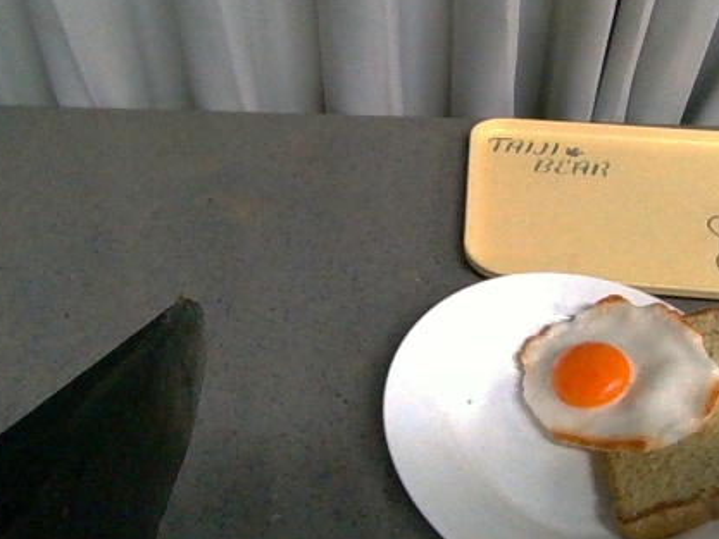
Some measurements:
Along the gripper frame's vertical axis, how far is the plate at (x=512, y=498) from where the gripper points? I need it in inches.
down: 9.2
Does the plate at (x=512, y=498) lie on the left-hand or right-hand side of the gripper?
right
